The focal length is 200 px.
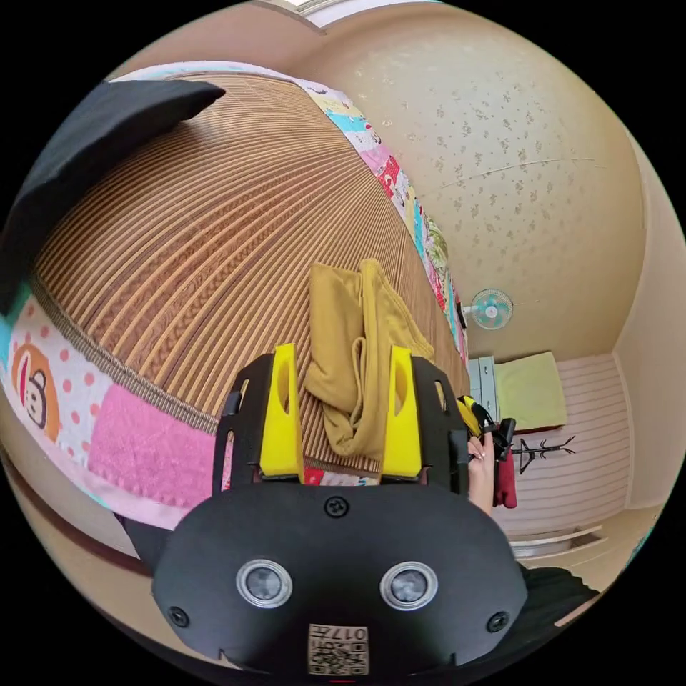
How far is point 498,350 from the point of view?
7.322ft

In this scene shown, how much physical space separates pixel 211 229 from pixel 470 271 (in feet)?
6.569

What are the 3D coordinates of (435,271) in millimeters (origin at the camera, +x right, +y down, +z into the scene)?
(579, -512, 1174)

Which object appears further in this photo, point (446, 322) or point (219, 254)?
point (446, 322)

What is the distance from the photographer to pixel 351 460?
27.1cm

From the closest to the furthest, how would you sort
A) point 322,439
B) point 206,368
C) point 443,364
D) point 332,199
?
point 206,368 < point 322,439 < point 332,199 < point 443,364

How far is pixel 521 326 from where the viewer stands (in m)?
1.830

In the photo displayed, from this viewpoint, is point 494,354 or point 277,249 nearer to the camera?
point 277,249

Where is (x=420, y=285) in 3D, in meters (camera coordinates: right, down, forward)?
(0.306, -0.267, 0.772)

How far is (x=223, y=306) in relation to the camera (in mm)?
178

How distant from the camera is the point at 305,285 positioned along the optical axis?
26.7 centimetres

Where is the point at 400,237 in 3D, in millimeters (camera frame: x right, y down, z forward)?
(200, -414, 659)

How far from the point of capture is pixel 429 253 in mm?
1145

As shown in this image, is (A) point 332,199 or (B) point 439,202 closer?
(A) point 332,199

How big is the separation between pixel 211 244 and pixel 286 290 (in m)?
0.107

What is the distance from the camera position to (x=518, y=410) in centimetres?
185.0

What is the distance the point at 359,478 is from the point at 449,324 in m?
1.169

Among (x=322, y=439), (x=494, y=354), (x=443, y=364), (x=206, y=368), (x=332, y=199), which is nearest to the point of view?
(x=206, y=368)

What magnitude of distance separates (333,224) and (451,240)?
1546 mm

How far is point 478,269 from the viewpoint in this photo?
5.004 feet

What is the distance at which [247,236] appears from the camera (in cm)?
20.7

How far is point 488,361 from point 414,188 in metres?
2.243

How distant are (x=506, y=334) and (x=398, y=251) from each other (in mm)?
2269
